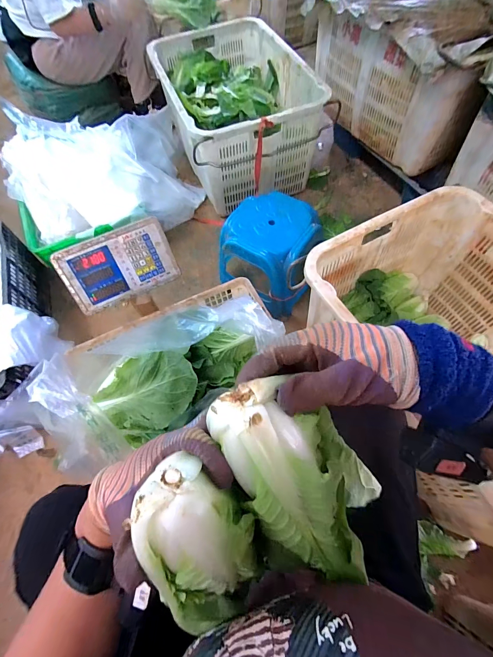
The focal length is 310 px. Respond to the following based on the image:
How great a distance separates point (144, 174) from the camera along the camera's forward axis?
44.60 inches

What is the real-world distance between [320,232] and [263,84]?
0.834 m

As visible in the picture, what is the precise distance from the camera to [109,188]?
1.090m

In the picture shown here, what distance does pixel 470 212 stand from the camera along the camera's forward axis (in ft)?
2.393

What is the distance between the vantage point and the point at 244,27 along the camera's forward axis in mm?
1205

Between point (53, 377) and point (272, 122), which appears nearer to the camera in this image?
point (53, 377)

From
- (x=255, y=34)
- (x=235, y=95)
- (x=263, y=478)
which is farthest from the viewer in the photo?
(x=255, y=34)

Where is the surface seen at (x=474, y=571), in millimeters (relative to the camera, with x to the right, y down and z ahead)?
(503, 535, 678)

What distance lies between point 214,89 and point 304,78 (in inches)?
12.55

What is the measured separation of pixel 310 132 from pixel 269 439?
111.9cm

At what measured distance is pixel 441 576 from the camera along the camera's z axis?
69.0 centimetres

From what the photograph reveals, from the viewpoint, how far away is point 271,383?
211 millimetres

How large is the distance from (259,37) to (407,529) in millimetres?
1600

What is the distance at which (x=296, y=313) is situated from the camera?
1.026 m

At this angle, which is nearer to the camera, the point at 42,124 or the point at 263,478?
the point at 263,478

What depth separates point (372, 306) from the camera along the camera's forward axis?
86.5 centimetres

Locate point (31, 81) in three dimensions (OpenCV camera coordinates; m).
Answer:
(-0.884, -1.018, 1.267)

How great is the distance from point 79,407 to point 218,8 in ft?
5.559

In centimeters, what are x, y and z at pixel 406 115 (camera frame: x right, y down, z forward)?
(48.9, -65.3, 94.0)

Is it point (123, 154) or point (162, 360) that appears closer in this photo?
point (162, 360)

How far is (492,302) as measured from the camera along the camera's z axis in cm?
78.8

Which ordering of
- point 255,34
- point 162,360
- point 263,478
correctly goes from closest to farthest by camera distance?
1. point 263,478
2. point 162,360
3. point 255,34

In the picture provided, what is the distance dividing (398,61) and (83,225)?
3.645 feet
